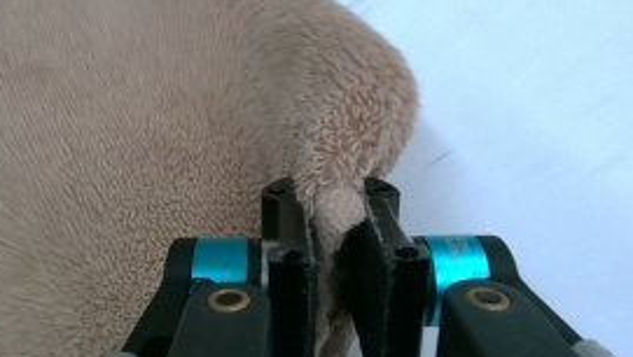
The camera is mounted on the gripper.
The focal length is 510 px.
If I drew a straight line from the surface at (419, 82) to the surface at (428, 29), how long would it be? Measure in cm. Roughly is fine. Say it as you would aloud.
Two centimetres.
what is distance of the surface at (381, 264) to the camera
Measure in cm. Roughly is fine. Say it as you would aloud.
Eight centimetres.
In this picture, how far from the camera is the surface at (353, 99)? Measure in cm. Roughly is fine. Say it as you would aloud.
Eleven centimetres.
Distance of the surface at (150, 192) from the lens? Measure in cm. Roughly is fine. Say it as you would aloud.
Twelve centimetres.
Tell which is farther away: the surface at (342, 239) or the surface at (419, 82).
The surface at (419, 82).
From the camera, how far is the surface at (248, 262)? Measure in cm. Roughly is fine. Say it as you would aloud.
Eight centimetres.
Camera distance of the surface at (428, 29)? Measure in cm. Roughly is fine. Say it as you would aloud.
Sixteen centimetres.
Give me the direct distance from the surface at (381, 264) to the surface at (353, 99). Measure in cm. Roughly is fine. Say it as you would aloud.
Four centimetres.
